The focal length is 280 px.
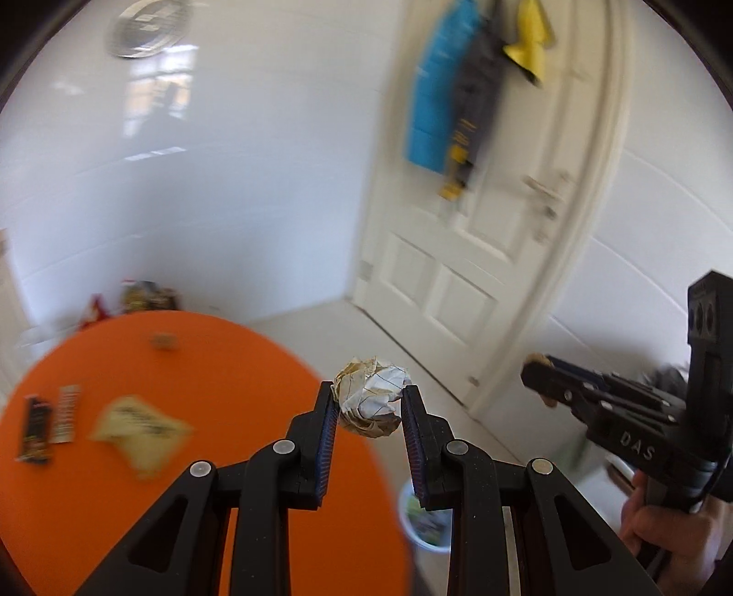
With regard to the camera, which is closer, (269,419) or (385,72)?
(269,419)

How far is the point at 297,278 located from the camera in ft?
3.858

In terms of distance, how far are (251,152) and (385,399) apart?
0.970 meters

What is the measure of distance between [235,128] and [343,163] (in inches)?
16.80

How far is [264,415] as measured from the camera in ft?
1.005

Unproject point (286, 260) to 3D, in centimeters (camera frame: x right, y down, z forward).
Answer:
(-32.0, -19.0, 110.1)

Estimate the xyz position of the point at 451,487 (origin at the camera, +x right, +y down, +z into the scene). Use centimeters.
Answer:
(2.3, 4.9, 6.3)

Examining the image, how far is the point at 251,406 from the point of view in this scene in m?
0.315

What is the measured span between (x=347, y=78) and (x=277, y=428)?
3.478ft

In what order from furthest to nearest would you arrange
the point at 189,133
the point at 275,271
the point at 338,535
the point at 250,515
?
the point at 275,271
the point at 189,133
the point at 338,535
the point at 250,515

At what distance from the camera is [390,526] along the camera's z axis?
210 millimetres

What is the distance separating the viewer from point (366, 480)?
249 mm

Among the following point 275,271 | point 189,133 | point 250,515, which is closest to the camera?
point 250,515

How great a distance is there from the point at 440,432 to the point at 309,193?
3.412 feet

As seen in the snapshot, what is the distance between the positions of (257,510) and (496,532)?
0.052m

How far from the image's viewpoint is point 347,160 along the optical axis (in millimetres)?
967

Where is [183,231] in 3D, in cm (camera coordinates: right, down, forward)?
(-64.9, -27.0, 83.7)

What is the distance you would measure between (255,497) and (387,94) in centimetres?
117.7

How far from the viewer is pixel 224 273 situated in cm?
100.6

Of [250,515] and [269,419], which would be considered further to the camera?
[269,419]

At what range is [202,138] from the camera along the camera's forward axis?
0.687 meters

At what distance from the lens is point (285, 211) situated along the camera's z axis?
0.982 metres
